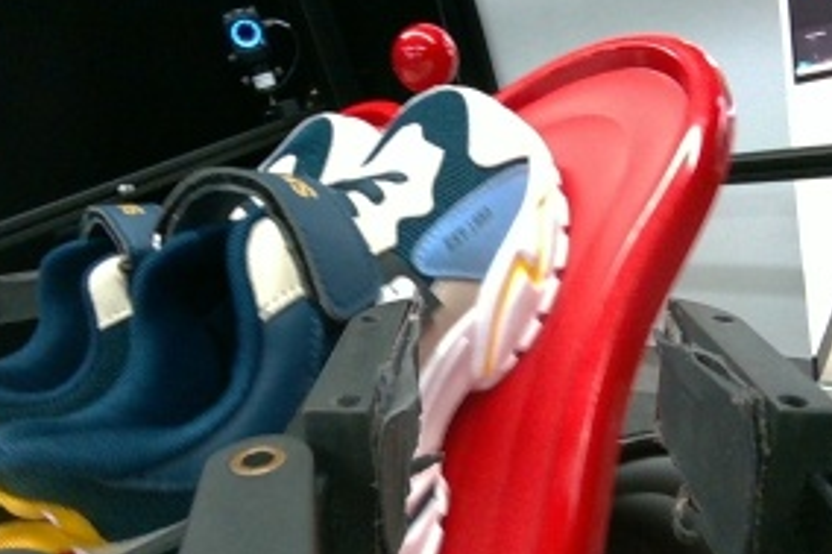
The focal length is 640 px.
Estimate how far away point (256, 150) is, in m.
1.286
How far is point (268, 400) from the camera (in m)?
0.158
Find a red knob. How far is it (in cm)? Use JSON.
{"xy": [423, 51], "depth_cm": 30.8}
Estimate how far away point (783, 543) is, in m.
0.076
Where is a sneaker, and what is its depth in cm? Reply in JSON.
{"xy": [74, 338], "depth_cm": 23.0}
